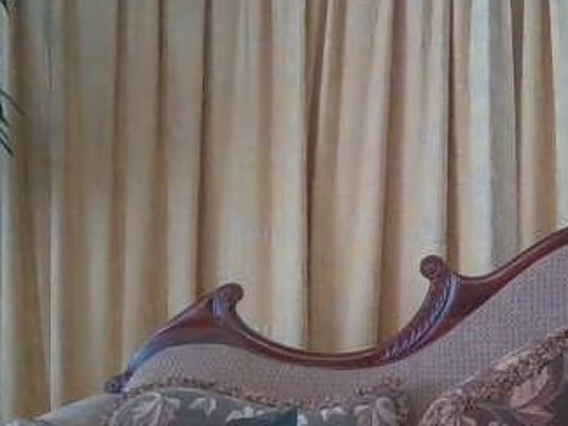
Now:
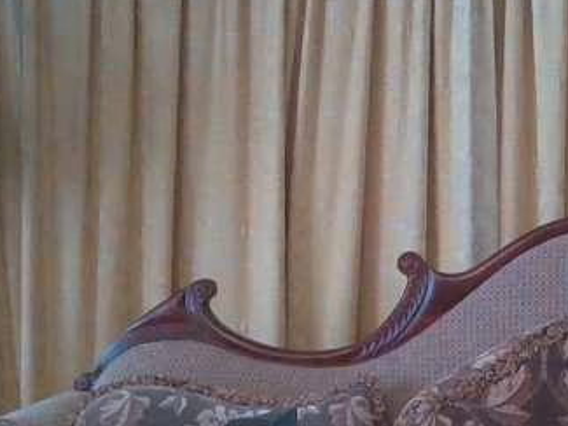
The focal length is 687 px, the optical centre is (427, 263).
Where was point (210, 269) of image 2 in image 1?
[236, 273]
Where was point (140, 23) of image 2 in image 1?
[165, 33]
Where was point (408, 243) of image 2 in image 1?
[429, 247]
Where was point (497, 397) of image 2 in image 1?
[520, 398]
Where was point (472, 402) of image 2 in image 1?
[495, 403]
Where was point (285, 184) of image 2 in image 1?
[307, 189]
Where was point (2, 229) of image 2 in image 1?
[32, 235]
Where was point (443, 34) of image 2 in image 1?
[462, 40]
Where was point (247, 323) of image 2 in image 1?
[271, 326]
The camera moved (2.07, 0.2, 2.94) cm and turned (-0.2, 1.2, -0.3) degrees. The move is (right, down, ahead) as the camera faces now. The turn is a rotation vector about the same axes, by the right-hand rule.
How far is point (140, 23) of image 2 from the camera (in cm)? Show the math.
Same point in image 1: (165, 33)
Lens distortion: small
With the camera's turn undone = (165, 33) rotated by (0.2, -1.2, 0.3) degrees = (149, 27)
Disparity in x = 149 - 140 = 9 px, too small to triangulate
Estimated depth ≈ 234.7 cm
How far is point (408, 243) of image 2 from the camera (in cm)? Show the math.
Same point in image 1: (429, 247)
Lens distortion: small
With the camera's turn undone = (429, 247) rotated by (0.2, -1.2, 0.3) degrees = (415, 245)
Disparity in x = 415 - 408 = 7 px, too small to triangulate
Estimated depth ≈ 226.1 cm
